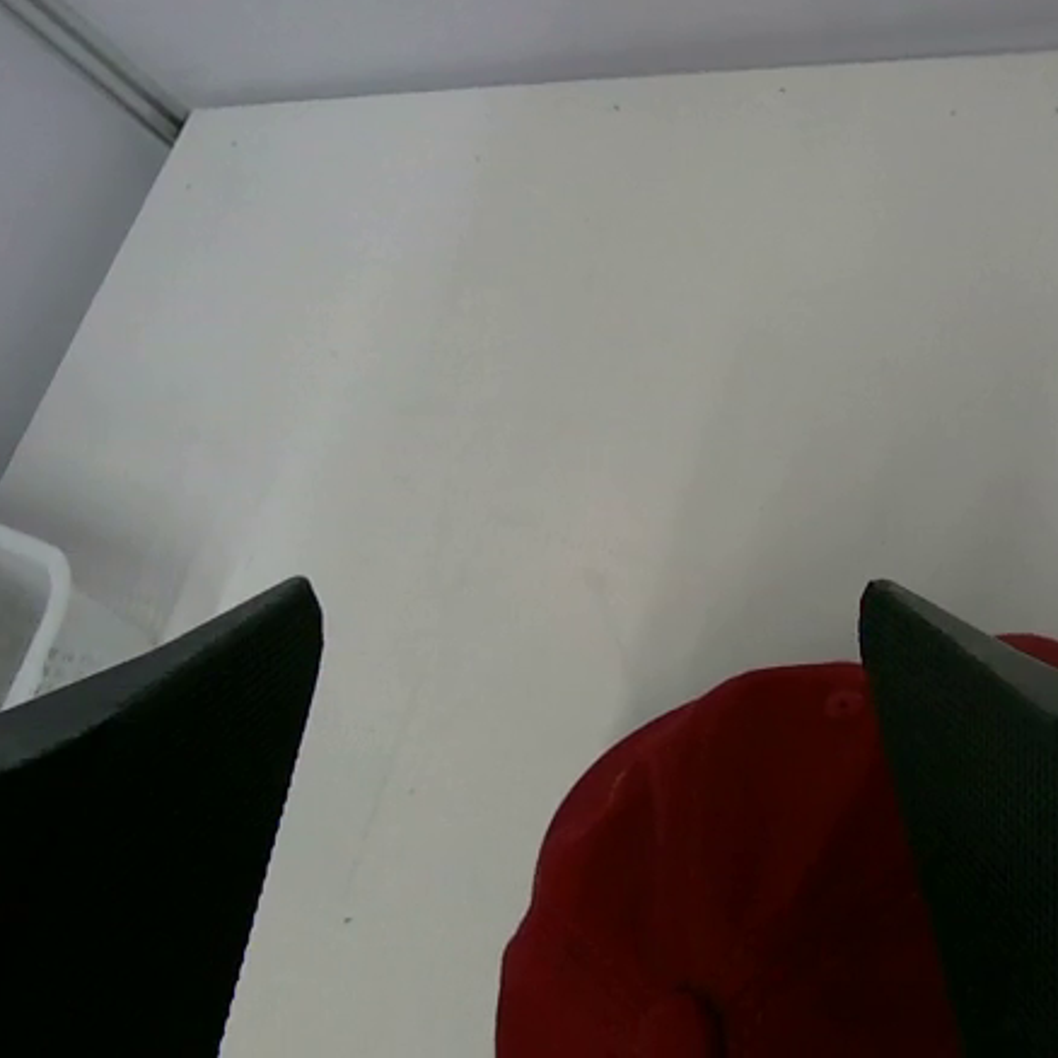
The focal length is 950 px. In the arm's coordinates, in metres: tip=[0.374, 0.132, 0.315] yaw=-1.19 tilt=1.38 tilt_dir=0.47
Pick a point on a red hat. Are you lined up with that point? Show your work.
Red hat: at (783, 890)
Going straight down, the gripper lands at: (736, 698)
Gap right in the image ≈ 0.014 m
Gap up in the image ≈ -0.041 m
Image right, in the arm's axes = (cos(yaw), sin(yaw)) = (cos(-1.19), sin(-1.19)) = (0.372, -0.928)
Image up, in the arm's axes = (-sin(yaw), cos(yaw)) = (0.928, 0.372)
Move = gap right × image right + gap up × image up = 0.014 × (0.372, -0.928) + (-0.041) × (0.928, 0.372) = (-0.033, -0.028) m
Goal = tip + move = (0.374, 0.132) + (-0.033, -0.028) = (0.341, 0.104) m
Distance to move = √((-0.033)² + (-0.028)²) = 0.043 m
Lined up (within 0.02 m)? 0.043 ≥ 0.02, so no
